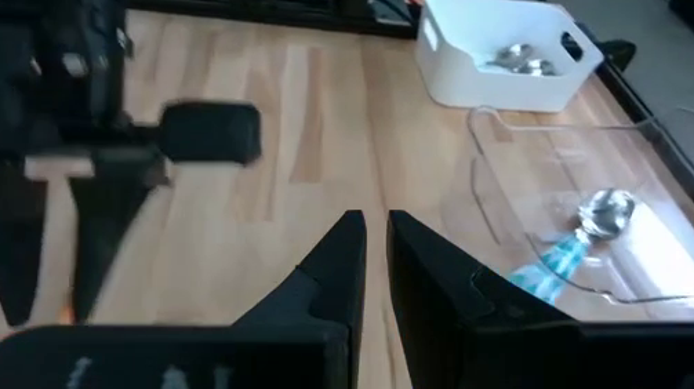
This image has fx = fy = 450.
Find the true width of the white bin.
Close to 8.5 inches.

Tell me how far into the scene the teal handle sits, measured from the camera.
Approximately 14.2 inches.

